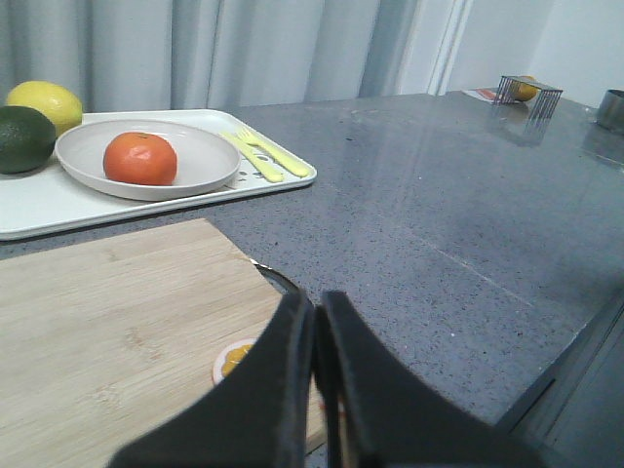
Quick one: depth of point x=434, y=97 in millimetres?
1236 millimetres
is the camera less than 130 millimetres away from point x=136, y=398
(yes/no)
no
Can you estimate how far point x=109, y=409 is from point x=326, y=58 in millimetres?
872 millimetres
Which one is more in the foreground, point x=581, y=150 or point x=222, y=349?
point x=222, y=349
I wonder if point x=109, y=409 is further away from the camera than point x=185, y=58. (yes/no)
no
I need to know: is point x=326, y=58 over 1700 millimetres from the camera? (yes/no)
no
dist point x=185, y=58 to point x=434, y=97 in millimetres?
699 millimetres
